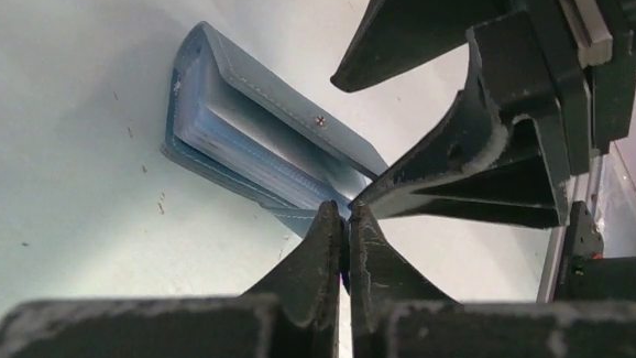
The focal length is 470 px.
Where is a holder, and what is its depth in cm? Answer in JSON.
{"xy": [248, 125], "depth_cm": 16.8}
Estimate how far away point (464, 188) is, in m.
0.161
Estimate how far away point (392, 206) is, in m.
0.176
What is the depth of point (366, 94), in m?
0.293
